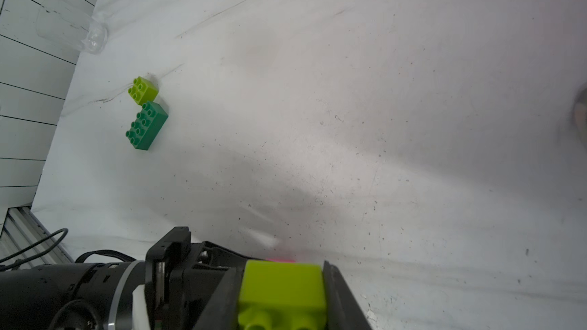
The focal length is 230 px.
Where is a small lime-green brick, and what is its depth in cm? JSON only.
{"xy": [281, 301], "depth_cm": 7.5}
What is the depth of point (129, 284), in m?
0.18
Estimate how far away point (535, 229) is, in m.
0.17
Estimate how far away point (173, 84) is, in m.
0.35
